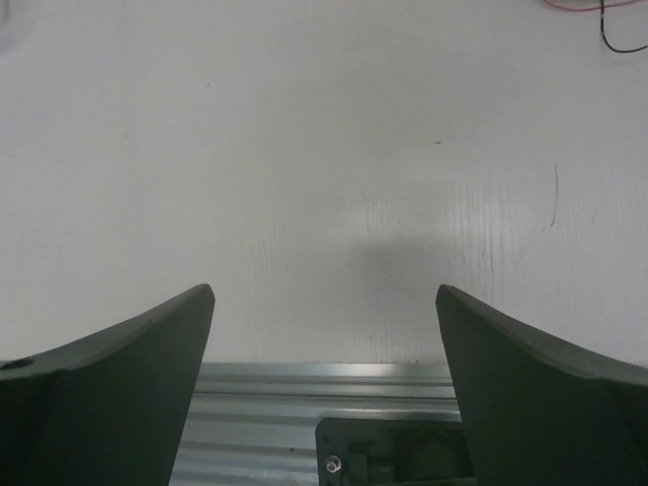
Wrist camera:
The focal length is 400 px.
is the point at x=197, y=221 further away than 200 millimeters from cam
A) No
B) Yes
B
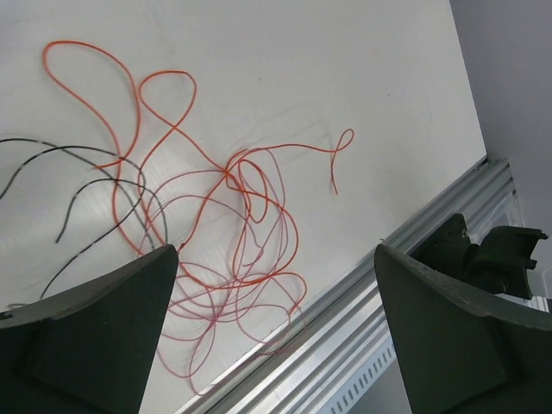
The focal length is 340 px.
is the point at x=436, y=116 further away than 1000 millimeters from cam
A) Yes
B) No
B
